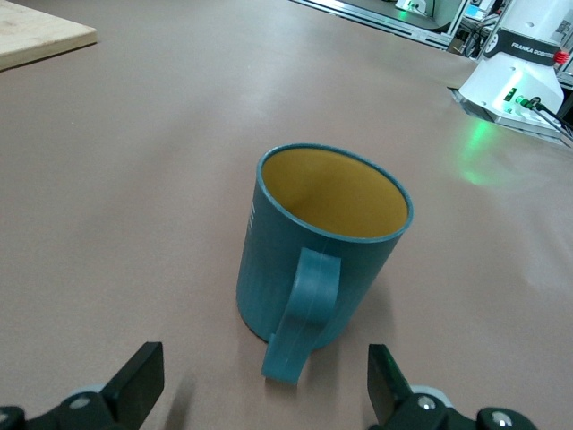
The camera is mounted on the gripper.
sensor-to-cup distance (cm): 14.8
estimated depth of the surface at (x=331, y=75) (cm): 67.8
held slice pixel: Not in this picture.
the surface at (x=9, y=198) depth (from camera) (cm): 23.9
